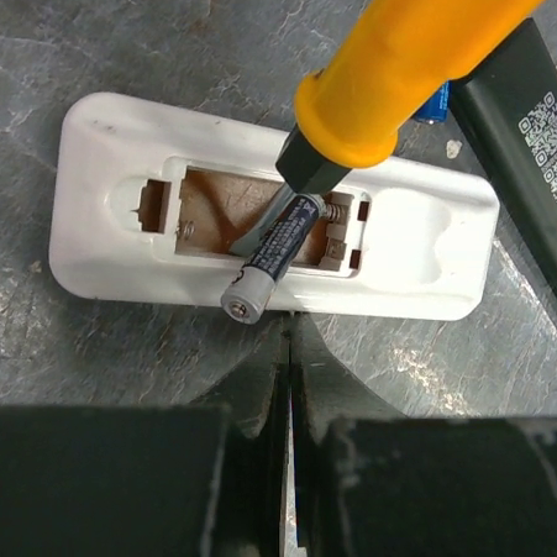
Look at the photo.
If this were one lens of a stereo pair, which would show the smaller disparity between left and right images: the black remote at (548, 174) or the orange-handled screwdriver at (413, 51)?
The black remote.
Subtracting the camera distance of the orange-handled screwdriver at (413, 51) from that of the white remote control at (425, 242), is the result negative or positive?
Positive.
Which direction, right or left, would a camera pan that heads away from the white remote control at (425, 242)?
Left.
If a robot asked for the leftmost of the white remote control at (425, 242) and the black remote at (548, 174) picked the white remote control at (425, 242), did it make a mistake?
No.
Which direction, left or right, would you tug the orange-handled screwdriver at (413, 51) to get it farther from the middle of the image?
Right.
